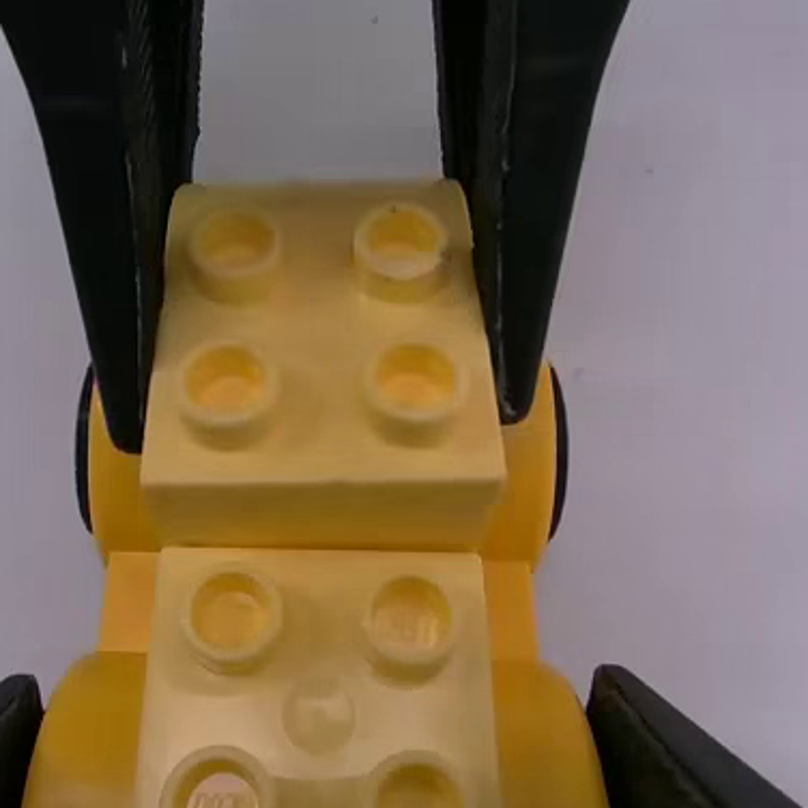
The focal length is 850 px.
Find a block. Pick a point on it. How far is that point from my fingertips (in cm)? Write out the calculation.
Where the fingertips would meet: pixel (318, 720), depth ≈ 9.5 cm
Block: pixel (321, 776), depth ≈ 7.2 cm
Ahead = object depth - fingertip depth = 7.2 - 9.5 = -2.3 cm
Right of the fingertips ≈ 0.0 cm
Down from the fingertips ≈ -0.3 cm
Distance = √(ahead² + right² + down²) = √((-2.3)² + 0.0² + (-0.3)²) = 2.3 cm
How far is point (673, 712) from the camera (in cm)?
8.0
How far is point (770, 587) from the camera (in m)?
0.12
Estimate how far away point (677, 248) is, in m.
0.15
